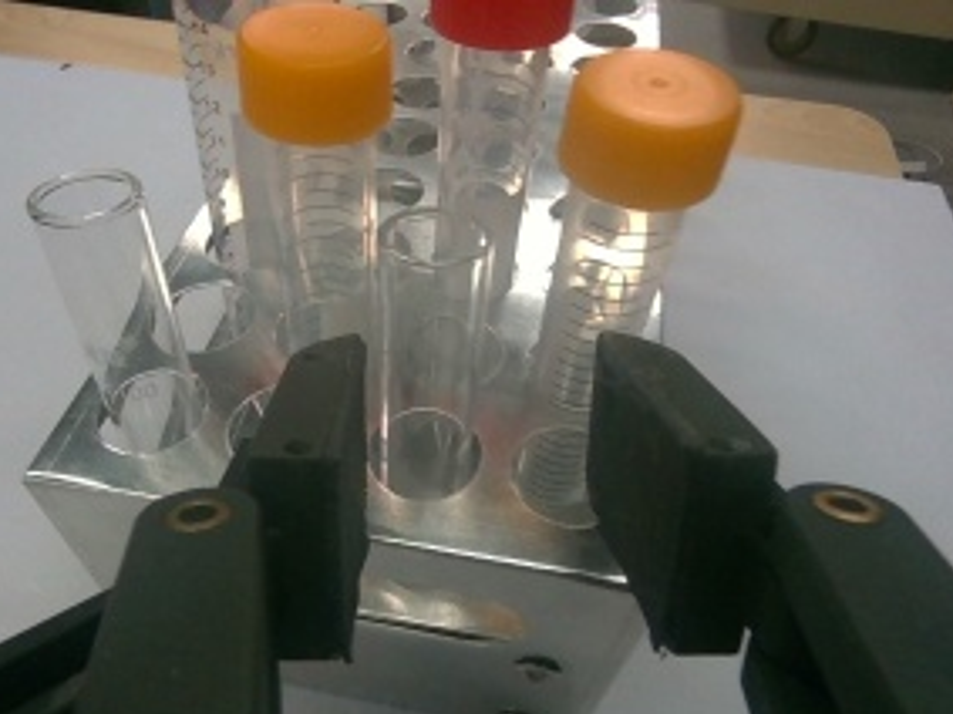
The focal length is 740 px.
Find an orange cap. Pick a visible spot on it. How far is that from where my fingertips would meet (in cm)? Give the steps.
Where the fingertips would meet: at (484, 446), depth ~ 11.2 cm
Orange cap: at (651, 106), depth ~ 8.6 cm
Forward = object depth - fingertip depth = 8.6 - 11.2 = -2.6 cm
Right of the fingertips ~ 1.8 cm
Down from the fingertips ~ -4.2 cm
Distance = sqrt(forward**2 + right**2 + down**2) = sqrt((-2.6)**2 + 1.8**2 + (-4.2)**2) = 5.3 cm
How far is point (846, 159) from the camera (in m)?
0.36
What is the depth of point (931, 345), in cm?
24.6
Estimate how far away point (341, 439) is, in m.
0.08
